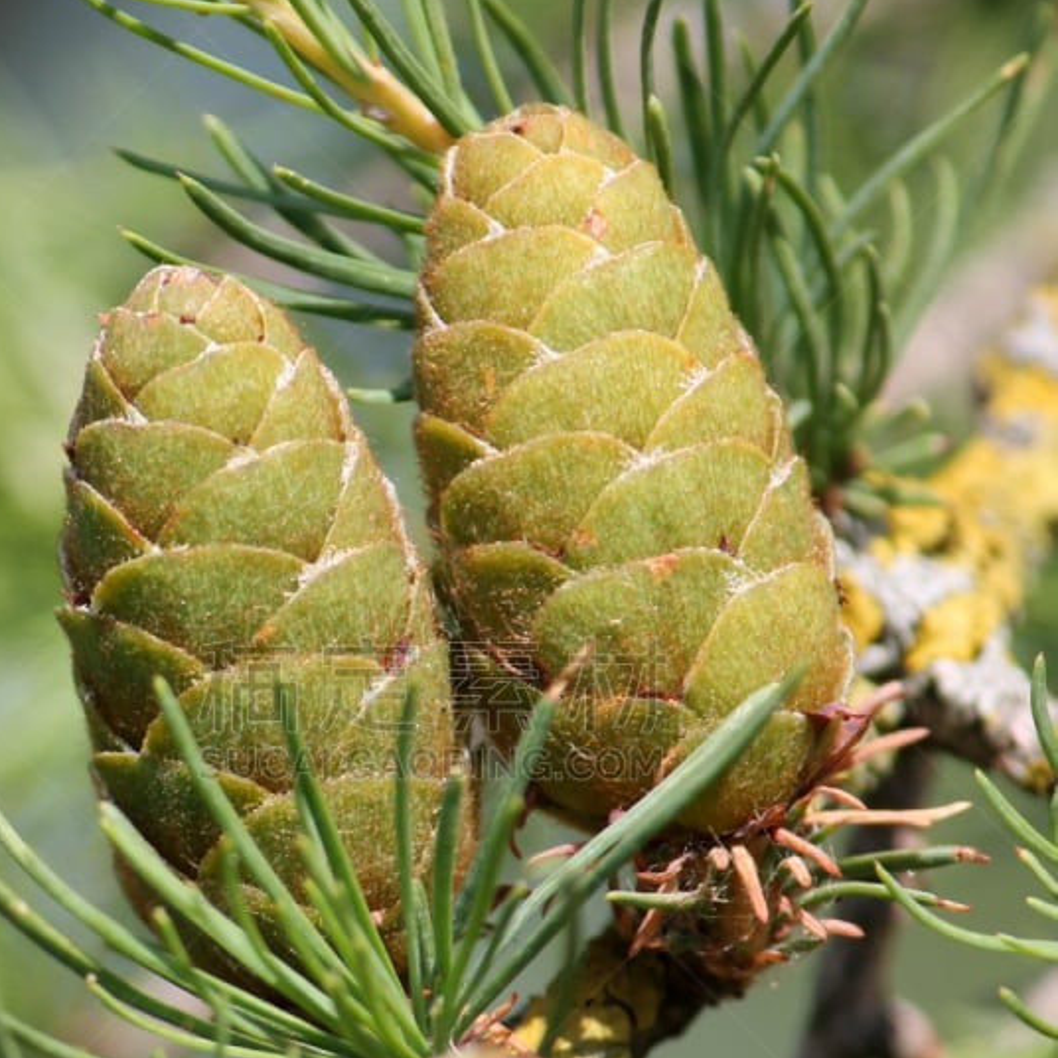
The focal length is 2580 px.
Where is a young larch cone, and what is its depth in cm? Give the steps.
Location: (610, 478)
Endpoints: (504, 117), (717, 828)
Apparent span = sqrt((717 - 504)**2 + (828 - 117)**2) = 742 px
Real span ~ 3.2 cm
Depth = focal length * real span / apparent span = 2580 * 3.2 / 742 = 11.1 cm
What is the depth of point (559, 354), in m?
0.111
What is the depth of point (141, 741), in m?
0.110
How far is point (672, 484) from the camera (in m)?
0.110
